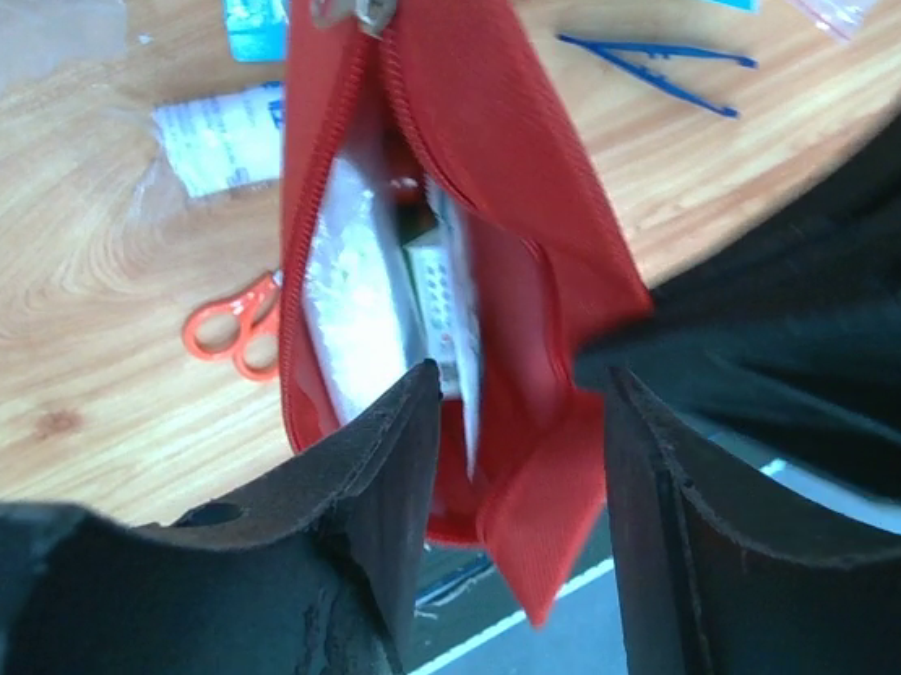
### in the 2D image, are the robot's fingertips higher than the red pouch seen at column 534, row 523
Yes.

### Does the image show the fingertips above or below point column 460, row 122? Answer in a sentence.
The fingertips appear below point column 460, row 122 in the image.

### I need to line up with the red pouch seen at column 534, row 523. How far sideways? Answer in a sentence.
In the left-right direction, the red pouch seen at column 534, row 523 is displaced from the claw by 0.4 cm to the right.

